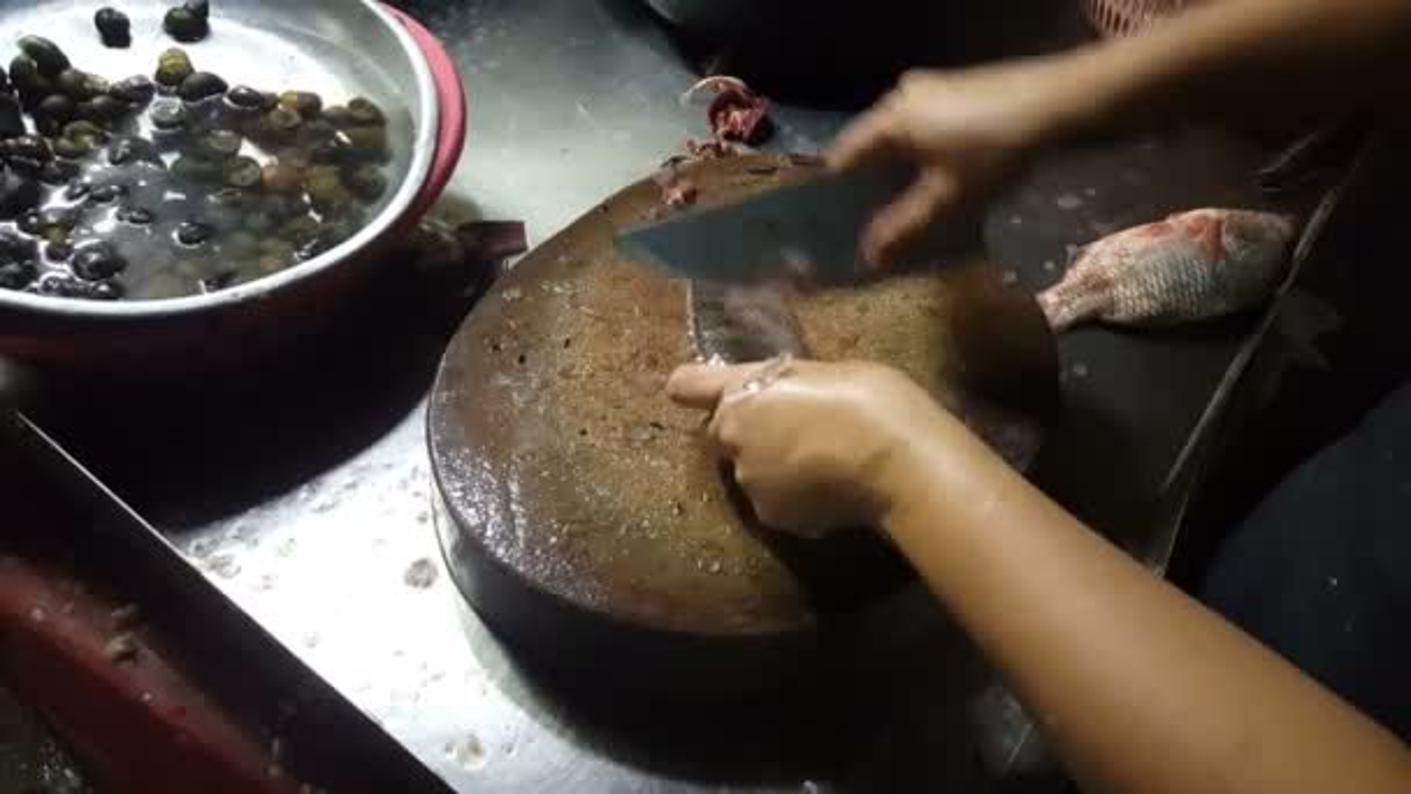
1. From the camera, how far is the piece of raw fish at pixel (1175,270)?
Approx. 118.5 cm
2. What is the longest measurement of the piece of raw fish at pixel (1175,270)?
Approx. 17.2 cm
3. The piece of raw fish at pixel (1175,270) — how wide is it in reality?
Approx. 6.8 cm
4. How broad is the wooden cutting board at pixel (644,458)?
Approx. 35.1 cm
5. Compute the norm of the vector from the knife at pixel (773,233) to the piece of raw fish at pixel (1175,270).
Approx. 31.9 cm
